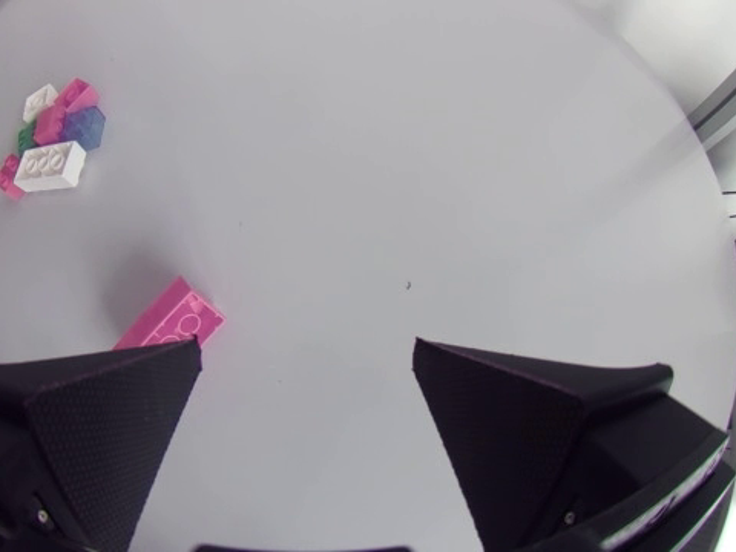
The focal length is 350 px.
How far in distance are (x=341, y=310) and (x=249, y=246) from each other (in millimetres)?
67

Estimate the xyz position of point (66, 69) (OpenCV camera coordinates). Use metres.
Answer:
(-0.303, -0.216, 0.211)

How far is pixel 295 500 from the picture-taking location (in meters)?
0.169

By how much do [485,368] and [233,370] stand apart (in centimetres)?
14.9

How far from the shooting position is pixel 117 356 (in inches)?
2.61

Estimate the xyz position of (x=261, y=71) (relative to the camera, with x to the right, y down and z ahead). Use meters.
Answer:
(-0.079, -0.162, 0.232)

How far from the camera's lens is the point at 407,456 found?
18.5 cm

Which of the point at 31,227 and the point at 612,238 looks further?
the point at 612,238

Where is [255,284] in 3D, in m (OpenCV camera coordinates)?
(-0.065, 0.005, 0.194)

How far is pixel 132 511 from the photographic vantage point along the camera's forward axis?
0.059 metres

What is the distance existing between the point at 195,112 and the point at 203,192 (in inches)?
2.83

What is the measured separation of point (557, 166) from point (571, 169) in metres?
0.017

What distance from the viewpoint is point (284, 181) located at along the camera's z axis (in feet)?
0.695

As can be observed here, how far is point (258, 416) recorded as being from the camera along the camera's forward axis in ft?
0.584

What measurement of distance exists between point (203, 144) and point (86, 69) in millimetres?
193

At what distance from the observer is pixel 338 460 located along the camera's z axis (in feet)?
0.588

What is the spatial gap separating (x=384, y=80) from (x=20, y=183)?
30.4 centimetres

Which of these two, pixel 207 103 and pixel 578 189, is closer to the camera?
pixel 207 103

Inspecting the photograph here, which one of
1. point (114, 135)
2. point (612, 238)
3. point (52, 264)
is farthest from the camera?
point (612, 238)

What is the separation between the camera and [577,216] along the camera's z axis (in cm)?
24.4

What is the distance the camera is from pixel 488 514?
70 millimetres

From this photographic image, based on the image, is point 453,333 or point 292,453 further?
point 453,333

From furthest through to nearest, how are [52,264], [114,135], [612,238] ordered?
1. [612,238]
2. [114,135]
3. [52,264]
